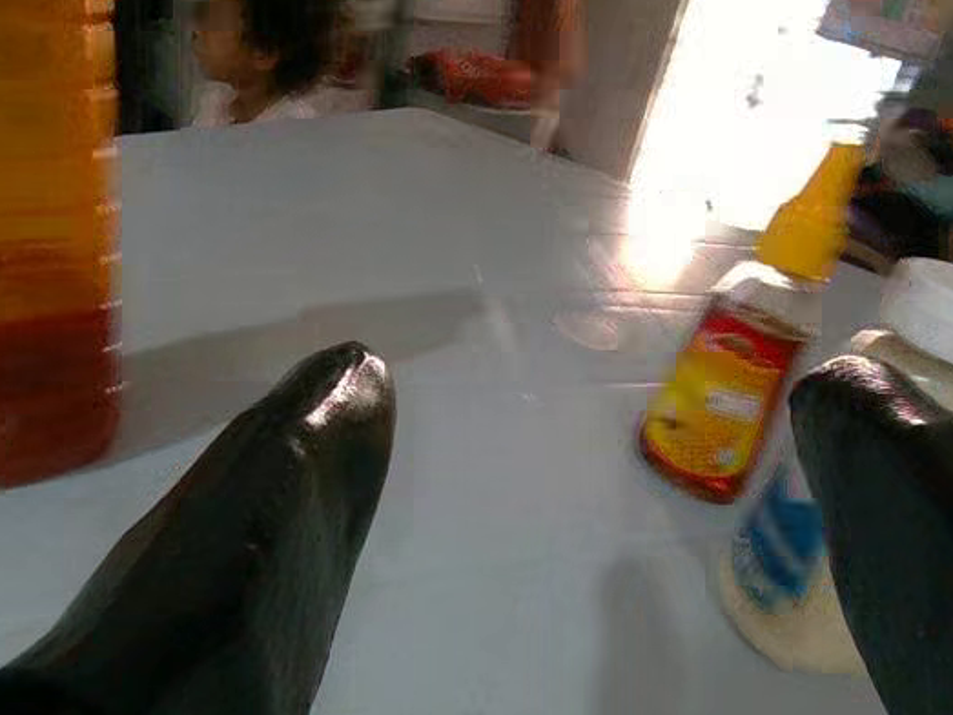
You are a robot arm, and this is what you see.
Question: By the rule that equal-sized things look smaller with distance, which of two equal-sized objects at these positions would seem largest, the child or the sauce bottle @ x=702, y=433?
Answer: The sauce bottle

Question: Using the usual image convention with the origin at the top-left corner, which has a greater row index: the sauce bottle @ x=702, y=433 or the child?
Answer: The sauce bottle

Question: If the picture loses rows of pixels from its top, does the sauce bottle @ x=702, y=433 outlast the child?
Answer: Yes

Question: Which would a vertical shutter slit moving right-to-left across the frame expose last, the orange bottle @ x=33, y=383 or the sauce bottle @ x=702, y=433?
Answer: The orange bottle

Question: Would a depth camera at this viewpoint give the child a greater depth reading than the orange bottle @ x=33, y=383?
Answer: Yes

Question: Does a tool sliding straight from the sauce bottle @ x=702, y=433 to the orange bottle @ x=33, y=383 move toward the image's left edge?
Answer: Yes

